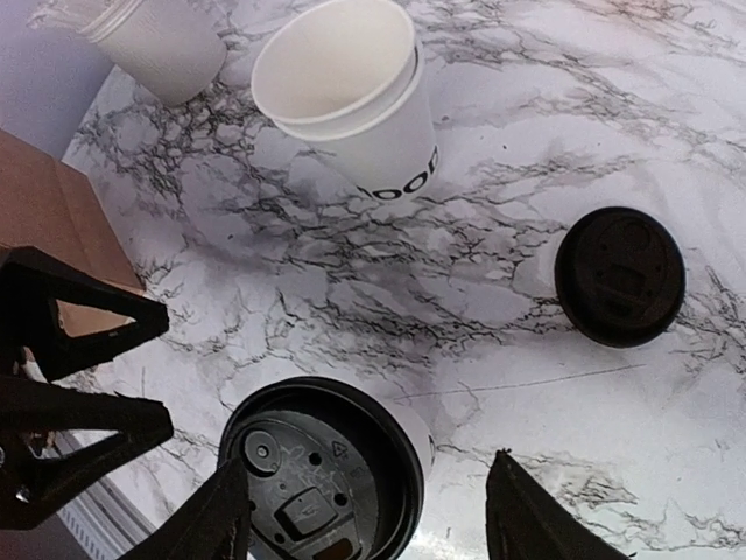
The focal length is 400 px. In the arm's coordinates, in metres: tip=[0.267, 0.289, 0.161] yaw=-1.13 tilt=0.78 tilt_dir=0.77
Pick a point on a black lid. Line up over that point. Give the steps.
Black lid: pixel (620, 274)
Spot straight below the gripper: (403, 455)
Gap right in the picture ≈ 0.115 m
Gap up in the picture ≈ 0.080 m
Picture right, in the arm's axes = (cos(yaw), sin(yaw)) = (cos(-1.13), sin(-1.13)) = (0.427, -0.904)
Picture up, in the arm's axes = (-sin(yaw), cos(yaw)) = (0.904, 0.427)
Move = gap right × picture right + gap up × picture up = 0.115 × (0.427, -0.904) + 0.080 × (0.904, 0.427) = (0.121, -0.070) m
Goal = tip + move = (0.267, 0.289) + (0.121, -0.070) = (0.388, 0.219) m
Length of the move = √(0.121² + (-0.070)²) = 0.140 m
Lined up to begin with (within 0.02 m)? 0.140 ≥ 0.02, so no
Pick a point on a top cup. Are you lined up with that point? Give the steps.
Top cup: pixel (340, 63)
Spot straight below the gripper: (403, 455)
Gap right in the picture ≈ -0.032 m
Gap up in the picture ≈ 0.200 m
Picture right, in the arm's axes = (cos(yaw), sin(yaw)) = (cos(-1.13), sin(-1.13)) = (0.427, -0.904)
Picture up, in the arm's axes = (-sin(yaw), cos(yaw)) = (0.904, 0.427)
Move = gap right × picture right + gap up × picture up = -0.032 × (0.427, -0.904) + 0.200 × (0.904, 0.427) = (0.167, 0.114) m
Goal = tip + move = (0.267, 0.289) + (0.167, 0.114) = (0.434, 0.403) m
Length of the move = √(0.167² + 0.114²) = 0.202 m
Lined up (within 0.02 m)? 0.202 ≥ 0.02, so no
